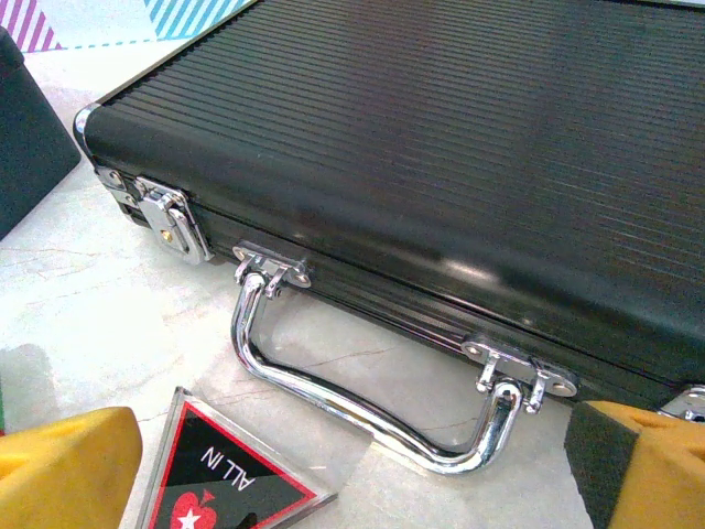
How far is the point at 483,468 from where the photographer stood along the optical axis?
0.442ft

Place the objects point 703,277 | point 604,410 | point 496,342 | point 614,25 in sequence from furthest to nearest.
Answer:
point 614,25 → point 496,342 → point 703,277 → point 604,410

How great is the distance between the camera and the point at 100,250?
0.710 feet

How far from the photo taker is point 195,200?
162 mm

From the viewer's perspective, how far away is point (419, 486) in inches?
5.56

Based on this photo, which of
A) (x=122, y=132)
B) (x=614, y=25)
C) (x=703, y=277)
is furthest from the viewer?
(x=614, y=25)

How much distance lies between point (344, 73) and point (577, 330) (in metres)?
0.133

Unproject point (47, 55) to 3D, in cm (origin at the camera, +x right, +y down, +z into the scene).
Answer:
(-25.2, -17.7, 36.1)

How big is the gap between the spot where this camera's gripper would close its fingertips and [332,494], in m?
0.057

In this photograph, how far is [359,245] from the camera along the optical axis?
0.134 m

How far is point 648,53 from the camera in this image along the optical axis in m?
0.178

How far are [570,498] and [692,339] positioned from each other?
6.8cm

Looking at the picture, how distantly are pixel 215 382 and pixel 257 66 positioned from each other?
13.4 cm

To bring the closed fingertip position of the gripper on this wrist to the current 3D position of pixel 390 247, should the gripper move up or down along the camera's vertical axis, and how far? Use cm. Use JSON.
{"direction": "up", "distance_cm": 4.1}

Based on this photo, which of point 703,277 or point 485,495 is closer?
point 703,277

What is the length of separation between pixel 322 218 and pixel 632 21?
18.0 cm

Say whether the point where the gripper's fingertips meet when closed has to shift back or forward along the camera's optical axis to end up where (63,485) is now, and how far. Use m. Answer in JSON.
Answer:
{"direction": "back", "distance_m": 0.022}

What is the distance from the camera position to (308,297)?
19.0 centimetres

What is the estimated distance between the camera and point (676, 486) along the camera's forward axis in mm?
65

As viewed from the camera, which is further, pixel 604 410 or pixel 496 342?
pixel 496 342

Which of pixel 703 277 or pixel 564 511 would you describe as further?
pixel 564 511

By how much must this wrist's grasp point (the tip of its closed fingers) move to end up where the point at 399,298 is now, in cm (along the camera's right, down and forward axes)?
(1.6, -2.5, 5.0)

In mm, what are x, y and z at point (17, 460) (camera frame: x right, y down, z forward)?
(-54, 32, 70)

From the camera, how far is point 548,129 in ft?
0.488

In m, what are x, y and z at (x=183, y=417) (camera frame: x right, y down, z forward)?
(-0.058, 0.053, 0.152)

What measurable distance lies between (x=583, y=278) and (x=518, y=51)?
0.399 feet

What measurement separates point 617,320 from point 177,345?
0.157 m
